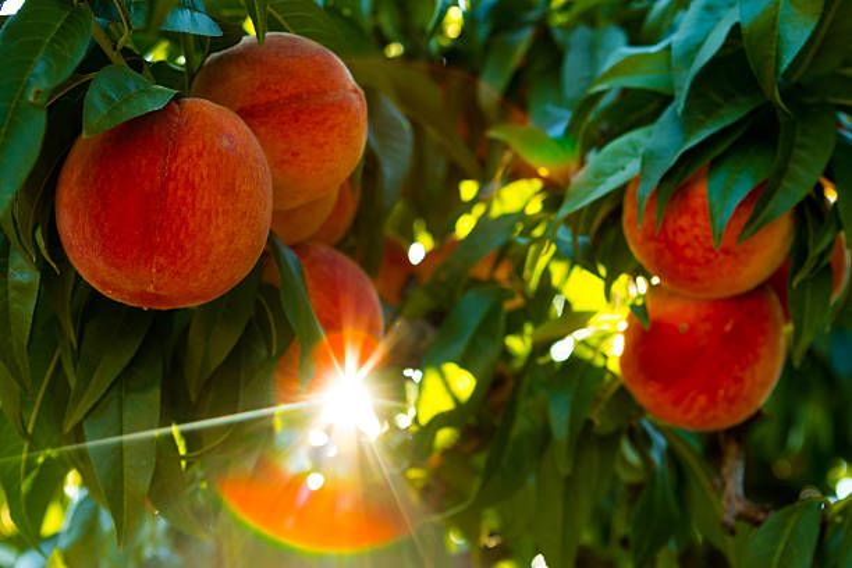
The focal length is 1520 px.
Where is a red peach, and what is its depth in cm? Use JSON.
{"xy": [167, 205], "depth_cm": 51.8}
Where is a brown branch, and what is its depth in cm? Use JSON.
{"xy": [737, 482], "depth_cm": 73.7}
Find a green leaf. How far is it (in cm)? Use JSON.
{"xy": [127, 437], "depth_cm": 55.8}
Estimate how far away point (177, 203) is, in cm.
51.8
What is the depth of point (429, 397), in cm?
69.2
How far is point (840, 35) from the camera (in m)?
0.623
